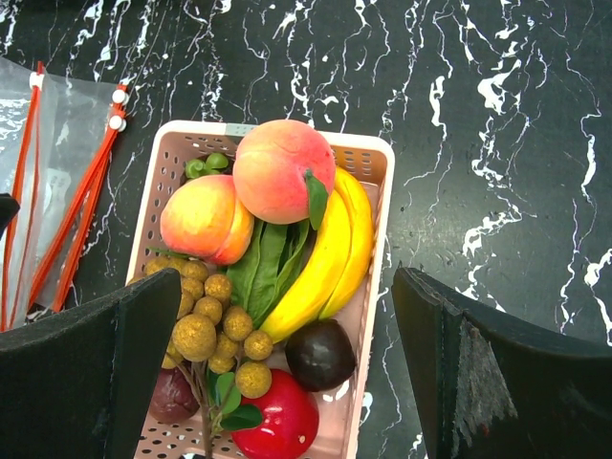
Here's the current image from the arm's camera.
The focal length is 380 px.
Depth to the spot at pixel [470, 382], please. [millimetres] ~83 millimetres
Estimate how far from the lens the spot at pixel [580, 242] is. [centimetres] ~33.8 centimetres
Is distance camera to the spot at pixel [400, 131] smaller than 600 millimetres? yes
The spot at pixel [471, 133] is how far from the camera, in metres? ~0.366 metres
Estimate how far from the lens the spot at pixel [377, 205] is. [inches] ~14.3 inches
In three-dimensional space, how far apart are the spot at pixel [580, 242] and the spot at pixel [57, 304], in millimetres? ~540 millimetres
